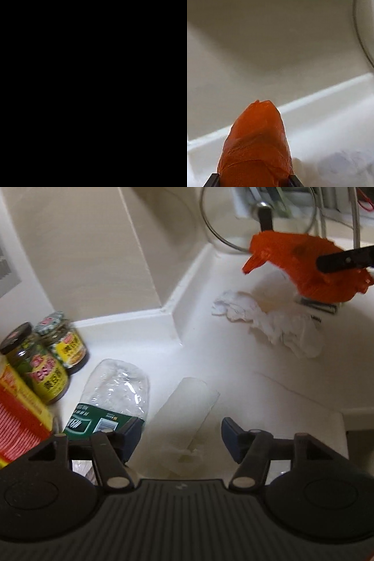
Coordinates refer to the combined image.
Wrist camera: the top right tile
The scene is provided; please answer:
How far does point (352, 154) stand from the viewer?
28.7 cm

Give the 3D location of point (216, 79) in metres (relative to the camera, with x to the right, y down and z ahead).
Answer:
(-0.092, -0.022, 0.357)

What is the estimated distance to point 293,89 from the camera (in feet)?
1.46

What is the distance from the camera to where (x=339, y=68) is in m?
0.51

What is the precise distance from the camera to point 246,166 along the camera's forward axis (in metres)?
0.13

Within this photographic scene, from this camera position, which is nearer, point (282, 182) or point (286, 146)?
point (282, 182)

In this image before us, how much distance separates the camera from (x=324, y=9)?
45.4 centimetres

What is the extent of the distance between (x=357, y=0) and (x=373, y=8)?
11.7 cm

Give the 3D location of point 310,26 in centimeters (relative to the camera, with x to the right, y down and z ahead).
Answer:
(5.6, -12.1, 44.2)

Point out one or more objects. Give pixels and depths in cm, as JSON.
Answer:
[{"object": "orange plastic bag", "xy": [256, 157], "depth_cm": 13.3}]

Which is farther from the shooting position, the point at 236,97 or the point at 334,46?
the point at 334,46

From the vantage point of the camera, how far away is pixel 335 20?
47.5 centimetres

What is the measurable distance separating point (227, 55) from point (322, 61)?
19.3 centimetres

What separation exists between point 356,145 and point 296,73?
6.33 inches

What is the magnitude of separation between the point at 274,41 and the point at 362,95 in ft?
0.84

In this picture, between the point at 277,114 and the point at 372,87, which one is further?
the point at 372,87

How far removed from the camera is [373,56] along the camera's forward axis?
558 millimetres

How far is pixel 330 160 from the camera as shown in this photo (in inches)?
11.07
